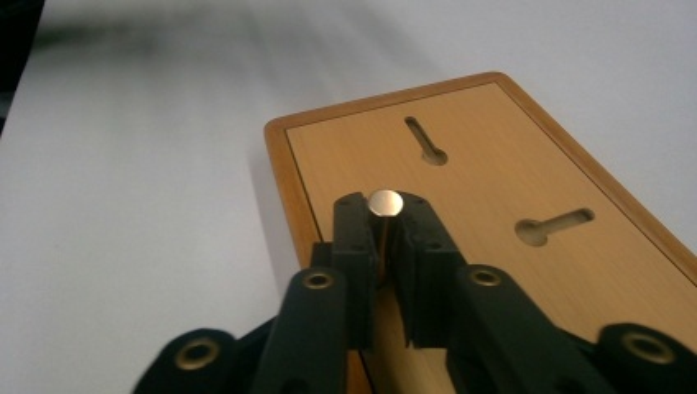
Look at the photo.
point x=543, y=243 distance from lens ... 119mm
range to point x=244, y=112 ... 189mm
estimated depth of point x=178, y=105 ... 193mm
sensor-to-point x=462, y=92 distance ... 167mm
